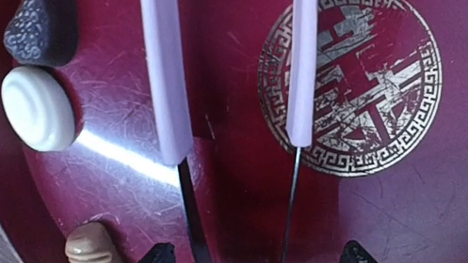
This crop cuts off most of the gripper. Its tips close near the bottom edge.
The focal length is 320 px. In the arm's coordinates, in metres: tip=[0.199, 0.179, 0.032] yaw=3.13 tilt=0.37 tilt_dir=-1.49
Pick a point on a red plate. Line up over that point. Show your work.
Red plate: at (432, 84)
Spot straight below the gripper: (257, 229)
Gap right in the image: about 0.067 m
Gap up in the image: about 0.055 m
Image right, in the arm's axes = (cos(yaw), sin(yaw)) = (cos(3.13), sin(3.13)) = (-1.000, 0.012)
Image up, in the arm's axes = (-sin(yaw), cos(yaw)) = (-0.012, -1.000)
Move = gap right * image right + gap up * image up = 0.067 * (-1.000, 0.012) + 0.055 * (-0.012, -1.000) = (-0.068, -0.054) m
Target = tip + move = (0.199, 0.179) + (-0.068, -0.054) = (0.131, 0.125) m
Length of the move = sqrt((-0.068)^2 + (-0.054)^2) = 0.087 m
Lined up to begin with (within 0.02 m)? 0.087 >= 0.02, so no
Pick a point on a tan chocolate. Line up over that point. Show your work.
Tan chocolate: at (91, 251)
Spot straight below the gripper: (257, 229)
Gap right in the image: about -0.064 m
Gap up in the image: about -0.008 m
Image right, in the arm's axes = (cos(yaw), sin(yaw)) = (cos(3.13), sin(3.13)) = (-1.000, 0.012)
Image up, in the arm's axes = (-sin(yaw), cos(yaw)) = (-0.012, -1.000)
Move = gap right * image right + gap up * image up = -0.064 * (-1.000, 0.012) + (-0.008) * (-0.012, -1.000) = (0.064, 0.007) m
Target = tip + move = (0.199, 0.179) + (0.064, 0.007) = (0.263, 0.186) m
Length of the move = sqrt(0.064^2 + 0.007^2) = 0.064 m
Lined up to begin with (within 0.02 m)? 0.064 >= 0.02, so no
